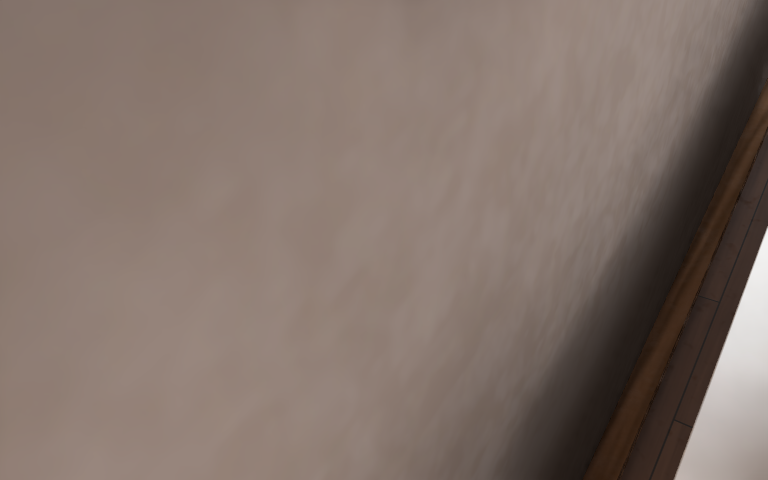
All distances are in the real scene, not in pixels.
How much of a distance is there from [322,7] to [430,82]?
0.11m

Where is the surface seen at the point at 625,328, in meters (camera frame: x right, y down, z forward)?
(0.537, 0.197, 1.248)

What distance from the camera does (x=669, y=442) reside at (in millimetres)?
1475

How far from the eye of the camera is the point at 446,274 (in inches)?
17.77

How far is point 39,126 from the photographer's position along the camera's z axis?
18.2 centimetres

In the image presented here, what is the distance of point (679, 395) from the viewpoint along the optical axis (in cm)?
155.6

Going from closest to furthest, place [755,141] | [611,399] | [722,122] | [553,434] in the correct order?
1. [553,434]
2. [611,399]
3. [722,122]
4. [755,141]

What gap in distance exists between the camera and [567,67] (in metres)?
0.53

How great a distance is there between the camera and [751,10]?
138.9 cm

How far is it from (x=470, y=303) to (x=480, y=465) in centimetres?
27.4

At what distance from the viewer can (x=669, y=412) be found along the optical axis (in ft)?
5.02

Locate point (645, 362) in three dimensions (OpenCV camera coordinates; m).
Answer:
(0.728, 0.341, 1.560)

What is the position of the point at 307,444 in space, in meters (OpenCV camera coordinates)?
(-0.049, 0.132, 0.361)

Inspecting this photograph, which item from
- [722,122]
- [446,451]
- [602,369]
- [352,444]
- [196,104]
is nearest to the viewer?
[196,104]

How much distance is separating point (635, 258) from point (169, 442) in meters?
1.02

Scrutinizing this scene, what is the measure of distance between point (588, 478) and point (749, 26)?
121.9 centimetres

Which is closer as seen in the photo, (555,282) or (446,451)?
(446,451)

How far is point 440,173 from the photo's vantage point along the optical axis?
0.40 metres

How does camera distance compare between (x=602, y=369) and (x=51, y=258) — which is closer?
(x=51, y=258)

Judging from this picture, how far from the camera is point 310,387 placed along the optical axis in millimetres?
345

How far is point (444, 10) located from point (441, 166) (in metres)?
0.10

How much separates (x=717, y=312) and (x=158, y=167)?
186.8 centimetres

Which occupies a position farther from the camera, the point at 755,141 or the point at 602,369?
the point at 755,141
